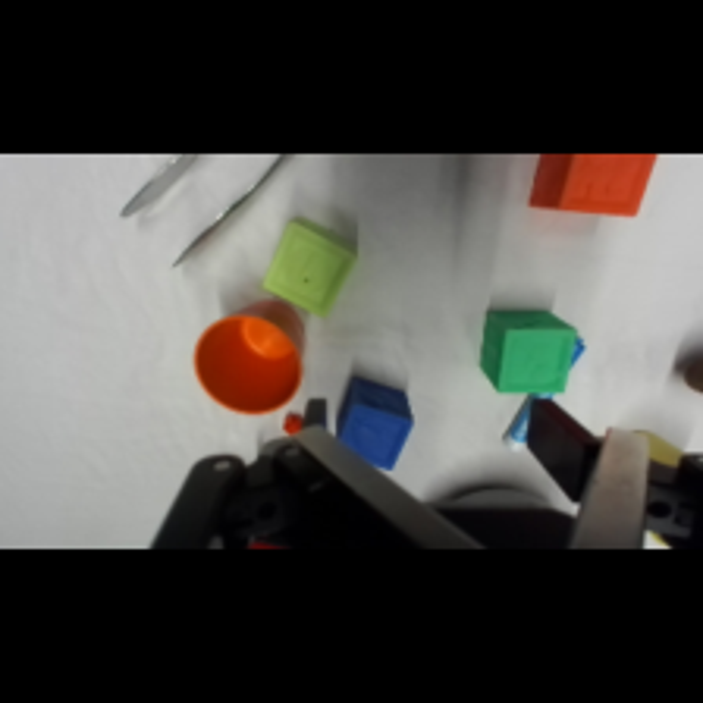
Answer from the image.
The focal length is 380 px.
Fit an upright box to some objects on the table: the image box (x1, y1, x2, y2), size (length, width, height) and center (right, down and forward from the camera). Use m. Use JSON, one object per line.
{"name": "green cube", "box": [480, 311, 577, 392], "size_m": [0.062, 0.058, 0.050], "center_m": [0.142, -0.004, 0.322]}
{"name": "orange cup", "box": [195, 301, 304, 414], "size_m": [0.079, 0.075, 0.079], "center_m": [-0.073, 0.000, 0.311]}

